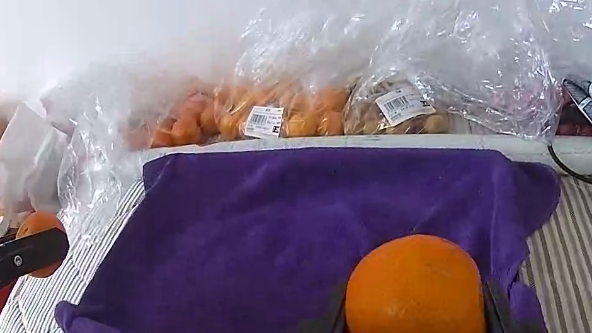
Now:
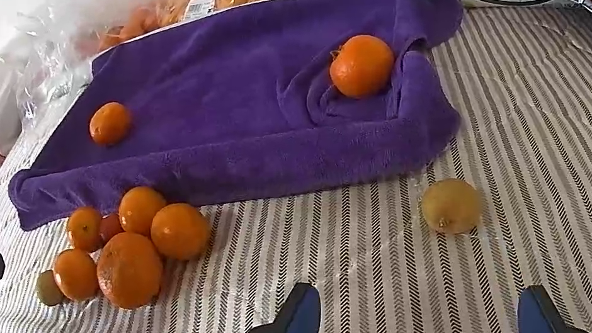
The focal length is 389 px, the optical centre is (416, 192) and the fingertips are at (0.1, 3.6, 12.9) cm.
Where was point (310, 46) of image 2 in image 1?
[395, 214]
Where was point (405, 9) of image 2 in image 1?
[500, 191]
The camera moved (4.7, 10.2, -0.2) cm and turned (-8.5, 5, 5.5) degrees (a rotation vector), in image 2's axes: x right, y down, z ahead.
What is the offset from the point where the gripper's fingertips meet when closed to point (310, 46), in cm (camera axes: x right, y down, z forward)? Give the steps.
In image 1: (395, 214)
Lens distortion: too large to triangulate
Estimated depth: about 30.2 cm
Right of the camera: about -9.0 cm
Down from the camera: about -12.3 cm
Offset = (right, down, depth) - fingertips = (-9.0, -12.3, 30.2) - (0.1, 3.6, 12.9) = (-9.1, -15.9, 17.3) cm
Would the fingertips close on that exact spot? no
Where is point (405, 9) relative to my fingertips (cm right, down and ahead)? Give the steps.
In image 1: (500, 191)
Lens distortion: too large to triangulate
Estimated depth: about 27.8 cm
Right of the camera: about -0.9 cm
Down from the camera: about -14.2 cm
Offset = (right, down, depth) - fingertips = (-0.9, -14.2, 27.8) - (0.1, 3.6, 12.9) = (-1.0, -17.8, 14.9) cm
Would the fingertips close on that exact spot? no
